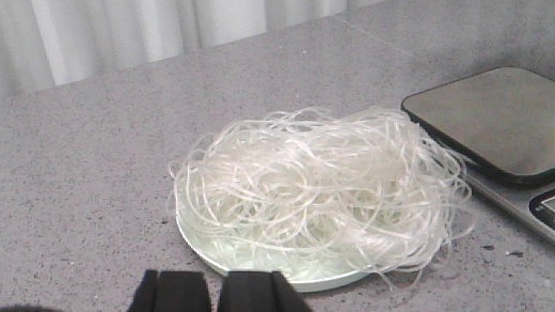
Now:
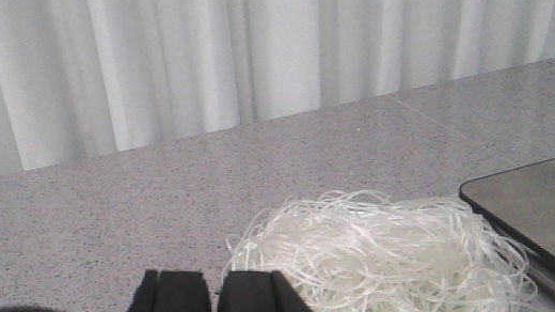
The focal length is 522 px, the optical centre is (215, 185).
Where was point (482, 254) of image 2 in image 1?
[419, 161]
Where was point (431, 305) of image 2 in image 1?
[369, 213]
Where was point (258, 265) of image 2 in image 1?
[200, 188]
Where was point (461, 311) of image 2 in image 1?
[398, 218]
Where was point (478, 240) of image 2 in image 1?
[414, 147]
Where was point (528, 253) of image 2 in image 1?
[466, 162]
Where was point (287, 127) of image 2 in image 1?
[233, 53]
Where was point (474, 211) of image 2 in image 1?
[412, 120]
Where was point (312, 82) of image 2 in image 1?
[256, 5]
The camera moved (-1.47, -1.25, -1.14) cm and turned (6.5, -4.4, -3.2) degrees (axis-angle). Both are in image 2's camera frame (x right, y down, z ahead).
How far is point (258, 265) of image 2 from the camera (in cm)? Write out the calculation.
Match in image 1: (200, 188)
Lens distortion: small
Without the rotation = (200, 188) rotated by (-6.5, 4.4, 3.2) degrees = (238, 248)
Shift in x = 238 - 258 = -20 px
Pixels from centre = 238 - 215 = 23 px
Depth = (focal length * move right - pixels from centre * move ahead) / shift = (522 * (-1.47) - 23 * (-1.14)) / (-20) = (-767.34 - (-26.22)) / (-20) = -741.12 / (-20) = 37.1 cm
